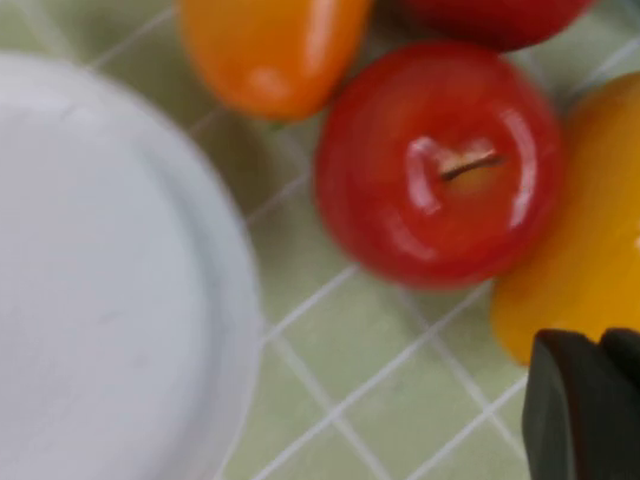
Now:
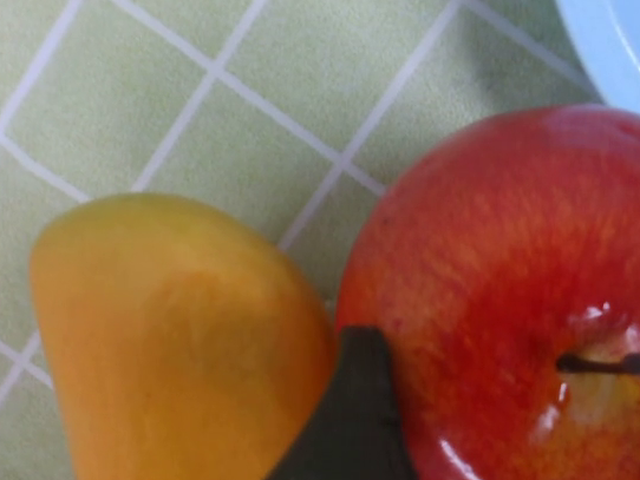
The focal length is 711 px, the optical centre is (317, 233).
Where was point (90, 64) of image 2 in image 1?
out of view
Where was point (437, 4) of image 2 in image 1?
out of view
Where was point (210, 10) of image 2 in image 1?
out of view
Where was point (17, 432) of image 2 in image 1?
out of view
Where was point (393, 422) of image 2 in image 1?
on the gripper
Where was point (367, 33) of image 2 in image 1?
out of view
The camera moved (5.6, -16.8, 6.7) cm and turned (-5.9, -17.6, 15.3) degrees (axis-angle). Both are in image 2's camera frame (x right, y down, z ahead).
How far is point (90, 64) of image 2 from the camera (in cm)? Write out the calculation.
In image 1: out of view, so can't triangulate
Estimated depth: about 18.8 cm
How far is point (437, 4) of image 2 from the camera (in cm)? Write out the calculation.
In image 1: out of view, so can't triangulate
Estimated depth: about 16.9 cm
